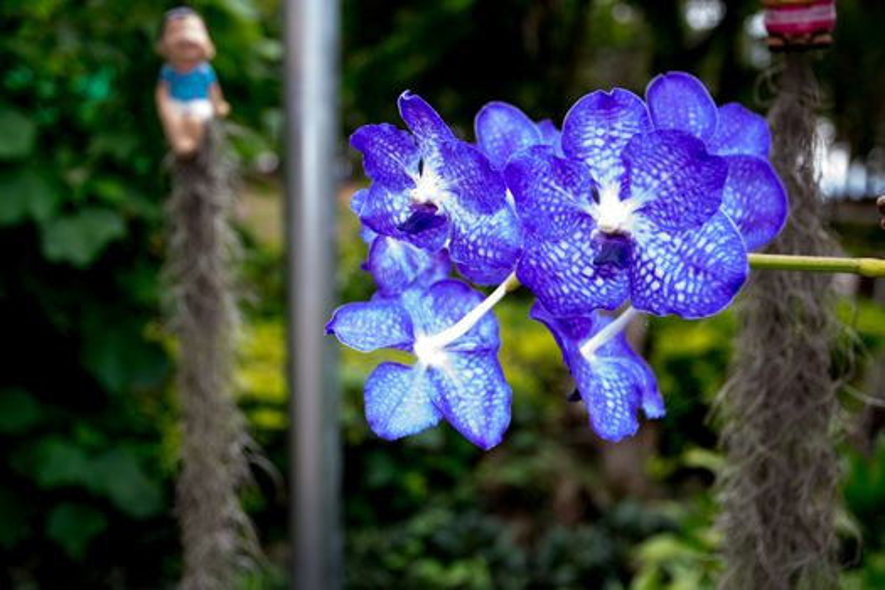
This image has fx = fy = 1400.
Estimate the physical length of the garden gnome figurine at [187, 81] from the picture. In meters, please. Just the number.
0.115
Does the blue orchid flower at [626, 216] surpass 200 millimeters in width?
no
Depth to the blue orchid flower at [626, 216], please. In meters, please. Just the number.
0.473
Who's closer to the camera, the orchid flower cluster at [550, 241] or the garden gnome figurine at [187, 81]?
orchid flower cluster
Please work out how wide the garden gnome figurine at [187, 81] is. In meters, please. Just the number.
0.046
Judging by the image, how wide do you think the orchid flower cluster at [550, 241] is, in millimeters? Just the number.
166
